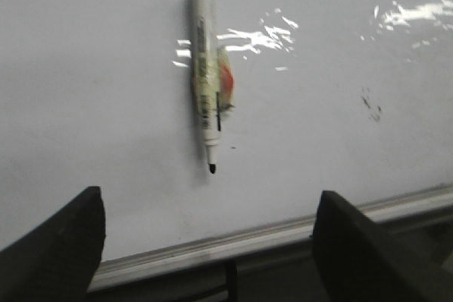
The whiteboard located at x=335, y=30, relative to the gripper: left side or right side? right
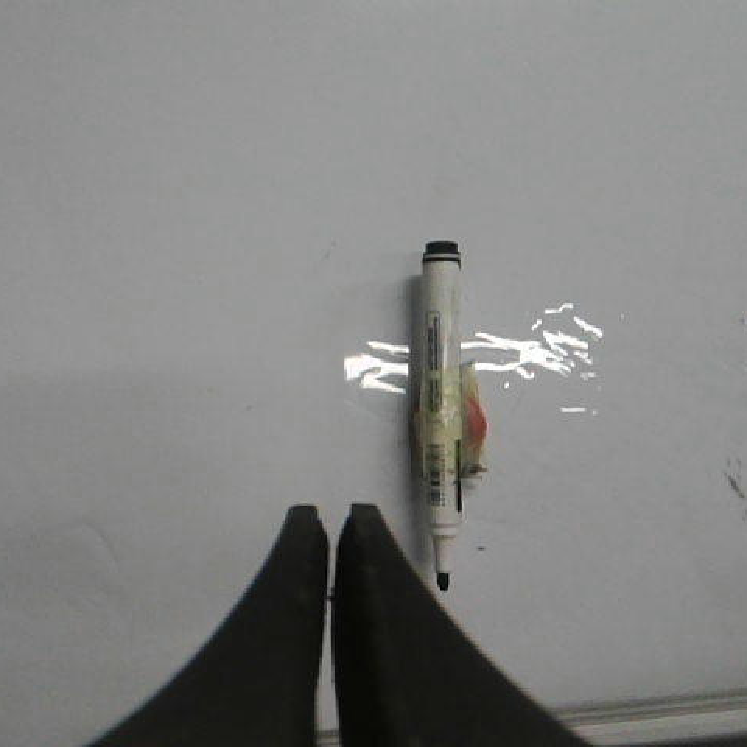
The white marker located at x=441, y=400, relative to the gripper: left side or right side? right
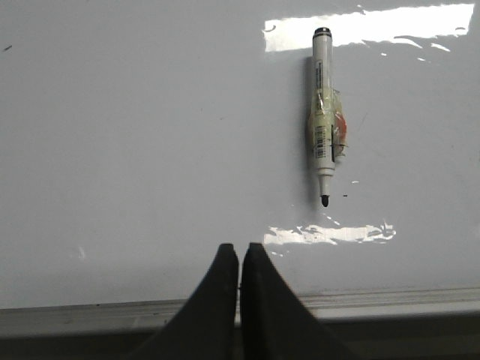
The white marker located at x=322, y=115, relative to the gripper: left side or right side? right
